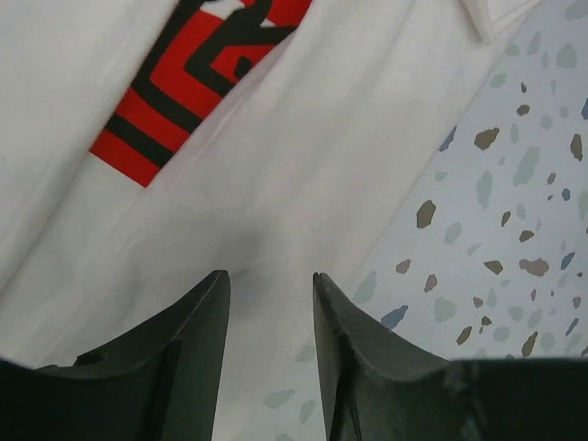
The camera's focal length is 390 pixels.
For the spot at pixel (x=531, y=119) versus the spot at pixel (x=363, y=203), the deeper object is the spot at pixel (x=531, y=119).
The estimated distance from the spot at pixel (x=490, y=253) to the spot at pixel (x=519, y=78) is 10.4 cm.
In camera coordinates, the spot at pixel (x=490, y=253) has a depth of 24.1 cm.
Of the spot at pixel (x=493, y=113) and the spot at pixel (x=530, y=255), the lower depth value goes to the spot at pixel (x=493, y=113).
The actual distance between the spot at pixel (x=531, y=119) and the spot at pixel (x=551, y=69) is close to 3.1 cm.
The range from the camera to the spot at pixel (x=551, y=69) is 22.8 cm.
